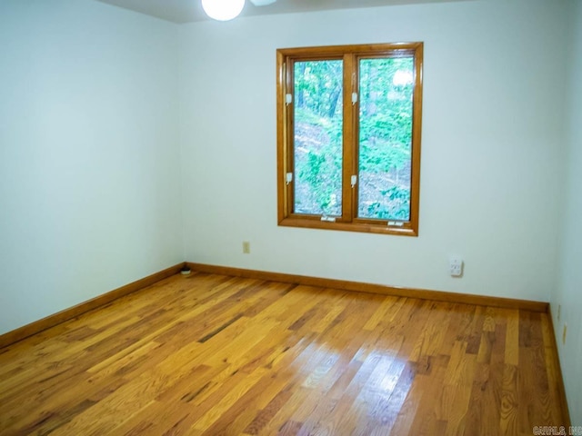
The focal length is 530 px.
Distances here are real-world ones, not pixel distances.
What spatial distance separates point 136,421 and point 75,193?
75.2 inches

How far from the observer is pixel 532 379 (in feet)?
9.40

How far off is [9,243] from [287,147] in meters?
2.27

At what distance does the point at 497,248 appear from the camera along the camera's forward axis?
3936 millimetres

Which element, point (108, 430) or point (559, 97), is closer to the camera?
point (108, 430)

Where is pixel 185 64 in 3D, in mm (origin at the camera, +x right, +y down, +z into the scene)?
(-958, -1394, 4773)

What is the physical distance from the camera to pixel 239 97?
4.61m

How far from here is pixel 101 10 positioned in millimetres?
3887

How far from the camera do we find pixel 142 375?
2.95 meters

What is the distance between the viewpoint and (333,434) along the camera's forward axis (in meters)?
2.38

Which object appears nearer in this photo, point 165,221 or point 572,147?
point 572,147

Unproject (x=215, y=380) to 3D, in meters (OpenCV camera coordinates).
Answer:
(-0.42, 0.89, 2.90)

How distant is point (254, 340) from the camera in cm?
343

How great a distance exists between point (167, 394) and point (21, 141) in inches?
73.9

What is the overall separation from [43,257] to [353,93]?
262 centimetres

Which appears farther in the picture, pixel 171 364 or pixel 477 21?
pixel 477 21

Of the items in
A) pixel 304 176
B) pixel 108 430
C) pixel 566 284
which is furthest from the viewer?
pixel 304 176

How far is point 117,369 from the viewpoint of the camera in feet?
9.94

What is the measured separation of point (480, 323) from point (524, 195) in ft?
3.21

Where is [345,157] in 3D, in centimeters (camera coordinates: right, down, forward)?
(45, -50, 436)

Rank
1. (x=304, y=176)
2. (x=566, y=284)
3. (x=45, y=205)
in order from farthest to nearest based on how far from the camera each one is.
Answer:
(x=304, y=176), (x=45, y=205), (x=566, y=284)

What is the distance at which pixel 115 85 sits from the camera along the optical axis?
4.11m

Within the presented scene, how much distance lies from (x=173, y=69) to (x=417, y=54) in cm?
215
